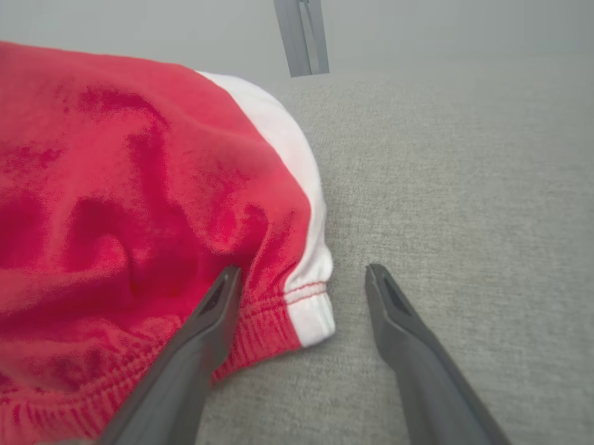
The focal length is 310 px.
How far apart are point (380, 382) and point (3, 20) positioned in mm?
967

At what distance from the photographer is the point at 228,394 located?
0.287 ft

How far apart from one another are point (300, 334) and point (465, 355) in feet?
0.154

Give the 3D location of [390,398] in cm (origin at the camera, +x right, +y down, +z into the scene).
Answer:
(2.5, 4.7, 7.8)

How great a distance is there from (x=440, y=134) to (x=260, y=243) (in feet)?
0.364

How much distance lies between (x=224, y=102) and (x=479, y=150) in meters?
0.113

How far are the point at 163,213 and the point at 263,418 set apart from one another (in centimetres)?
6.9

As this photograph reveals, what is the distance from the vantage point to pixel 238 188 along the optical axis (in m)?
0.105

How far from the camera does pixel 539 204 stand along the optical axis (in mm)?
111

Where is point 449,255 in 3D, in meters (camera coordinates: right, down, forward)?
(0.052, 0.011, 0.104)

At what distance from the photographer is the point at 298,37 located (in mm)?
519

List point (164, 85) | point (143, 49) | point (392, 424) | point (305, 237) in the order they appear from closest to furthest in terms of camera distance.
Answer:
point (392, 424) < point (305, 237) < point (164, 85) < point (143, 49)

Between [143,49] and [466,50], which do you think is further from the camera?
[143,49]

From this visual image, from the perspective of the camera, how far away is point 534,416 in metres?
0.068

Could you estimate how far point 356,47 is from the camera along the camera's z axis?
508mm

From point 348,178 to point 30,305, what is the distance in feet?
0.406

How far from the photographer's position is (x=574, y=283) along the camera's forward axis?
0.289ft

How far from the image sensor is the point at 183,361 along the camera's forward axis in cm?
6.7

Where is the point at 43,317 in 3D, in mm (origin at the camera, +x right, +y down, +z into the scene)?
(-74, 27, 85)

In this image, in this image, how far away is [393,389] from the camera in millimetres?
79

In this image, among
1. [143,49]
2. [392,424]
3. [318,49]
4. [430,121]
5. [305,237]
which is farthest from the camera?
[143,49]

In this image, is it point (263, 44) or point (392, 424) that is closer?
point (392, 424)

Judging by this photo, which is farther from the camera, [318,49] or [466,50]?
[318,49]
